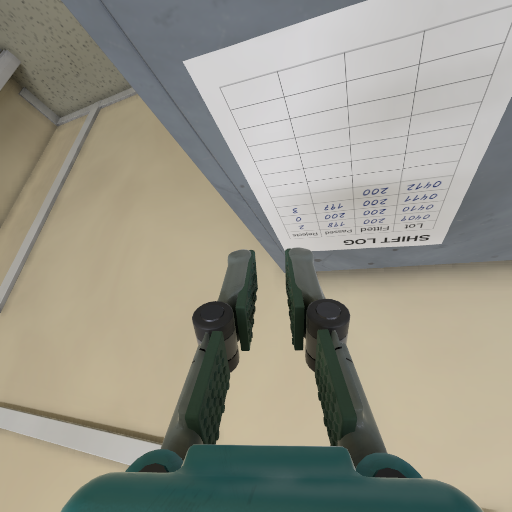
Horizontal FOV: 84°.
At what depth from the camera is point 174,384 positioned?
0.539m

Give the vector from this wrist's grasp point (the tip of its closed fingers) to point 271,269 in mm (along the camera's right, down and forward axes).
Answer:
(24, 12, 428)

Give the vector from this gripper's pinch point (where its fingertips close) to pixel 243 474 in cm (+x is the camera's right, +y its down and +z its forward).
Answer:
(-0.9, 2.5, -8.5)

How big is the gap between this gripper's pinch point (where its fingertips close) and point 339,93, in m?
0.157

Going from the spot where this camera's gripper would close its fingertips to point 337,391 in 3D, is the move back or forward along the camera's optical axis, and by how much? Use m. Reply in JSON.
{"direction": "back", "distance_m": 0.061}

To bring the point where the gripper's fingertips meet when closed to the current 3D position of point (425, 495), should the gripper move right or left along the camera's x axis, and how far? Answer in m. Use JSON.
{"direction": "right", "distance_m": 0.019}

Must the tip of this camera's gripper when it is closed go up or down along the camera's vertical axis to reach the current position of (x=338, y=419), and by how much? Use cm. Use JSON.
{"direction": "down", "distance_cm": 2.7}

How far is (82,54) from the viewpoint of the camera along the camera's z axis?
1102 millimetres

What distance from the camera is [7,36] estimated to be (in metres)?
1.070

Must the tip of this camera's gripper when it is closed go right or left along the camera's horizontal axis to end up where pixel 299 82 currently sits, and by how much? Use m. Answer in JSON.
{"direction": "right", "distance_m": 0.023}

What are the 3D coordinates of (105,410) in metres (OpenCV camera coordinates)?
(-0.304, 0.312, 0.575)

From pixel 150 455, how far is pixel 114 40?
235 mm

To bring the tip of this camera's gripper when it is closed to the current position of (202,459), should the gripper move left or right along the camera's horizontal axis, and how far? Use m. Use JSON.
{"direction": "left", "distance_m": 0.017}

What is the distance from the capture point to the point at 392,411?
390mm

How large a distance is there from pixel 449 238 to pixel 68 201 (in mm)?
1140

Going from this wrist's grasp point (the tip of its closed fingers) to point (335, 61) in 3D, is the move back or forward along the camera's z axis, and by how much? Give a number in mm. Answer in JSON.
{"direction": "forward", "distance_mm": 50}

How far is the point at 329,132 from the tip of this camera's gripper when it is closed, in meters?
0.162

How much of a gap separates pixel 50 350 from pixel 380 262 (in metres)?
0.796

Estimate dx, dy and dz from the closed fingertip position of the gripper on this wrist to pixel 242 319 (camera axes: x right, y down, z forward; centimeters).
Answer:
(-1.2, 1.0, -2.7)

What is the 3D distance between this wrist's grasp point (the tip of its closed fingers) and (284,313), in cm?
39.1
